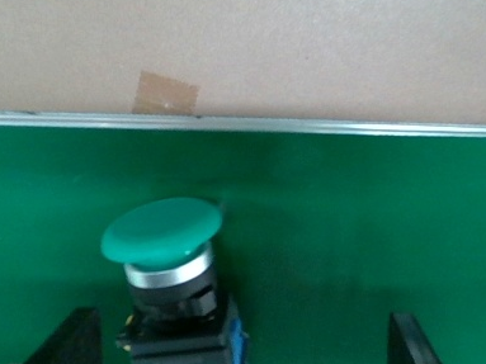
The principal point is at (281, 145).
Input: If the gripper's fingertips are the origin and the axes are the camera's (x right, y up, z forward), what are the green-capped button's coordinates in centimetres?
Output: (-3.0, 2.9, -0.3)
